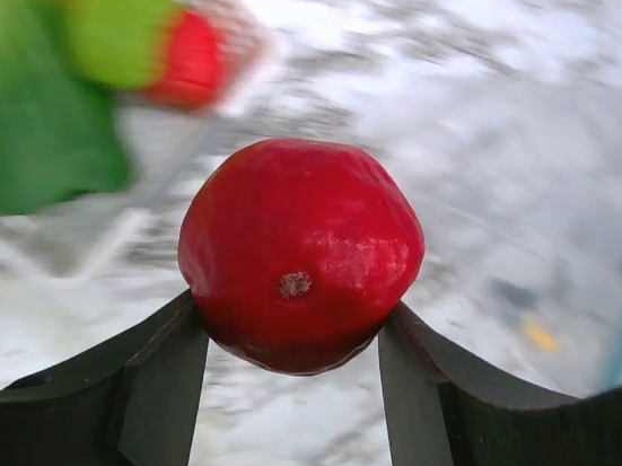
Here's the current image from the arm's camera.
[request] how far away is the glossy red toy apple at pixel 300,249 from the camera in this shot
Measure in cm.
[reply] ~10.3 cm.
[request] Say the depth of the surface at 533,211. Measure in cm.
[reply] ~54.0 cm.
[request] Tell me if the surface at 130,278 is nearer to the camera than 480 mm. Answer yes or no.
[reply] Yes.
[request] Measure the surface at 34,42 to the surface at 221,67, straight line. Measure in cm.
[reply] ~10.7 cm.
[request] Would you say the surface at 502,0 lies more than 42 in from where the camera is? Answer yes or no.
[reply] No.
